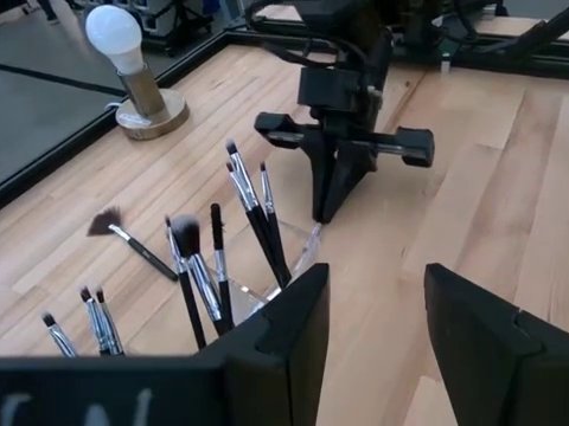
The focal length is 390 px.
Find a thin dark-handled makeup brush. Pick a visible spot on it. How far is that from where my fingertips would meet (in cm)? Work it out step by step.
Where the fingertips would meet: pixel (378, 283), depth ≈ 11.0 cm
Thin dark-handled makeup brush: pixel (186, 228), depth ≈ 24.2 cm
Ahead = object depth − fingertip depth = 24.2 − 11.0 = 13.2 cm
Right of the fingertips ≈ -10.9 cm
Down from the fingertips ≈ -1.1 cm
Total distance = √(ahead² + right² + down²) = √(13.2² + (-10.9)² + (-1.1)²) = 17.2 cm
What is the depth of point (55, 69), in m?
2.89
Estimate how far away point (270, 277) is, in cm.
34.6
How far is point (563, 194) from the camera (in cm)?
36.8
